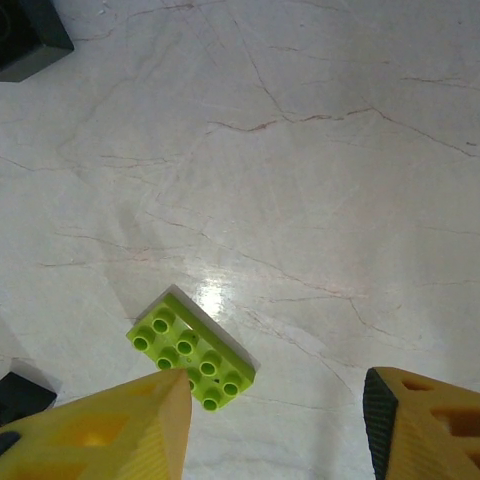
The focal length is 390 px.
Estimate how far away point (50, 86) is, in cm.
17.1
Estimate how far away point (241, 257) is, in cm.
18.8
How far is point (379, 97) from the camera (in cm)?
15.7
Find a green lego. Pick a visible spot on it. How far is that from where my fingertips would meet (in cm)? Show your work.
Where the fingertips would meet: at (277, 389), depth ≈ 9.3 cm
Green lego: at (170, 334), depth ≈ 19.7 cm
Ahead = object depth − fingertip depth = 19.7 − 9.3 = 10.4 cm
Right of the fingertips ≈ -5.2 cm
Down from the fingertips ≈ 1.2 cm
Straight-line distance = √(ahead² + right² + down²) = √(10.4² + (-5.2)² + 1.2²) = 11.7 cm
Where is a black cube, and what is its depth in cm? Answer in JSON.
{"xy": [10, 39], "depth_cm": 14.4}
